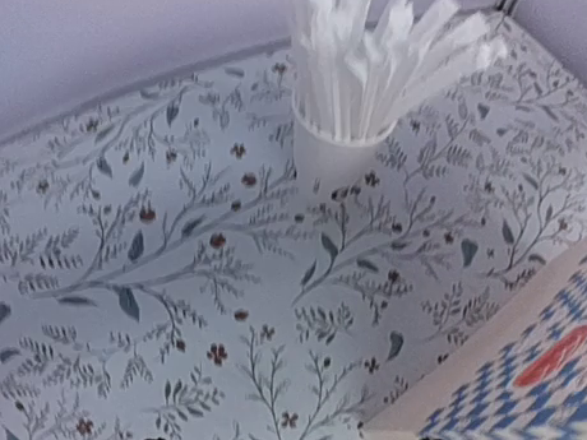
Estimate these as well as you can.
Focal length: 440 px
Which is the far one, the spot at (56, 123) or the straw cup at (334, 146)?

The spot at (56, 123), I'd say.

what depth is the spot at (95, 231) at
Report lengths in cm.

I'd say 38.8 cm.

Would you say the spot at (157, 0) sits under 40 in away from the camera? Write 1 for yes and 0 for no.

1

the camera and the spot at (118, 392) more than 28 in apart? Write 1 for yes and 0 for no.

0

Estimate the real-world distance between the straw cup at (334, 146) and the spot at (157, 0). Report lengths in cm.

~28.2 cm

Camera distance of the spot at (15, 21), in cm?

35.1 cm.

